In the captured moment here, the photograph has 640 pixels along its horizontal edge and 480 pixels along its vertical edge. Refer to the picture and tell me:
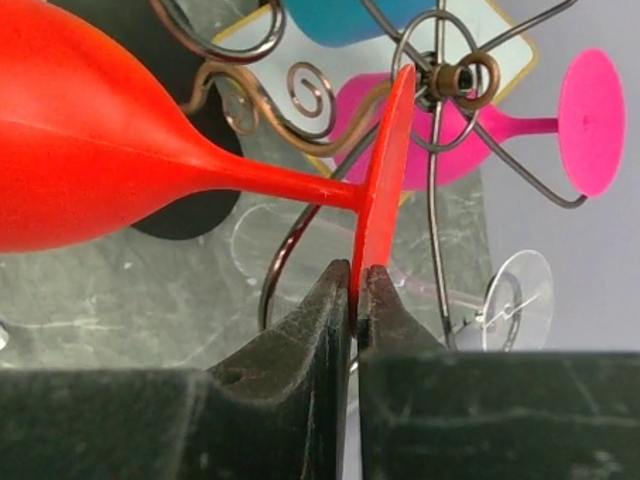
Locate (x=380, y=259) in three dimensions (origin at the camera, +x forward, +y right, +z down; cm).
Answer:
(16.0, 1.8, 0.5)

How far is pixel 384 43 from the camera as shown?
0.52 metres

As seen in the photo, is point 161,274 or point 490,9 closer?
point 161,274

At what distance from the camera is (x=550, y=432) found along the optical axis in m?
0.03

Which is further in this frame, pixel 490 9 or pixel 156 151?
pixel 490 9

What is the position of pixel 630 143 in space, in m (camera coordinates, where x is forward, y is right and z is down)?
(0.585, 0.350, -0.108)

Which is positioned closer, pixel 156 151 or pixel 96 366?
pixel 156 151

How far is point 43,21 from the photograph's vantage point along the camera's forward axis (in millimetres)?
152

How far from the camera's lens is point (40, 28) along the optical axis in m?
0.15

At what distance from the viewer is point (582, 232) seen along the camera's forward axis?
0.67 metres

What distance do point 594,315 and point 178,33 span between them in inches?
27.24

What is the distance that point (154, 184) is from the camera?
15.6 centimetres

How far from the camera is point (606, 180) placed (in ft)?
0.93

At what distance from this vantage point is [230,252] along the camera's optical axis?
1.750ft

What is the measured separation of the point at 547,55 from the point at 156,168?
60.3 centimetres

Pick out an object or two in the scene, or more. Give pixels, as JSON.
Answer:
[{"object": "opaque red wine glass", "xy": [45, 139]}, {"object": "dark wire scroll-armed rack", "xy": [444, 79]}]

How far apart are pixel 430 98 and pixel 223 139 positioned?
31.2 centimetres
